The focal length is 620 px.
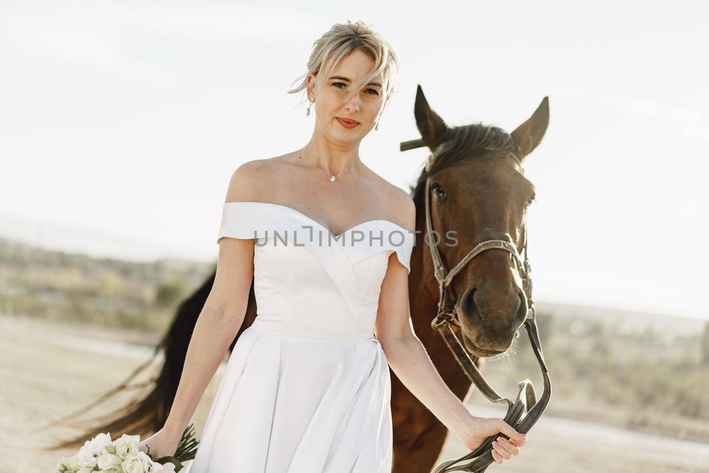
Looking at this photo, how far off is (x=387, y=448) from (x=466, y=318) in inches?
23.8

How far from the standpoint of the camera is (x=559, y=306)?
3180cm

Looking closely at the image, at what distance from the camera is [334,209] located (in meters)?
2.08

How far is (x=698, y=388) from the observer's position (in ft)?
38.4

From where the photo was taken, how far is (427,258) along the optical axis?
2.84 m

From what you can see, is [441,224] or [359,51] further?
[441,224]

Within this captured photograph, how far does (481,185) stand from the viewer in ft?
8.57

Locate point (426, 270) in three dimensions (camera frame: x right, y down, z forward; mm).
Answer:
(331, 157, 2846)

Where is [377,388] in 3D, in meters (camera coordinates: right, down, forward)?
(0.08, 0.50, 2.03)

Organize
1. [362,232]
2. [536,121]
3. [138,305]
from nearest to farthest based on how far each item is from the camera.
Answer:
[362,232] < [536,121] < [138,305]

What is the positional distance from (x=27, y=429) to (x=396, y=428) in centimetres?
557

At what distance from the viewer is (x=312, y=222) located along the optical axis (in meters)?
1.95

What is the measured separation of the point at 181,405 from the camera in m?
1.91

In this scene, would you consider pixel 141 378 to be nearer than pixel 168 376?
No

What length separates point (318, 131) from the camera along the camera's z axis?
7.19 feet

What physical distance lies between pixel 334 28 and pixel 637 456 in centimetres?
704

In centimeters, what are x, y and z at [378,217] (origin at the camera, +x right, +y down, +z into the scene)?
(8, -7, 214)

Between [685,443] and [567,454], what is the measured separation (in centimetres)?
228

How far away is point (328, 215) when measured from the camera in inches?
80.7

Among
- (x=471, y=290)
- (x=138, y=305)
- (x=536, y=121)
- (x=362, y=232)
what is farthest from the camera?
(x=138, y=305)

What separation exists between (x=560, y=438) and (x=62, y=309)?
1378 centimetres

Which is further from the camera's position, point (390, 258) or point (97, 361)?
point (97, 361)

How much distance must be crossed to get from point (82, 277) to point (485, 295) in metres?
23.1
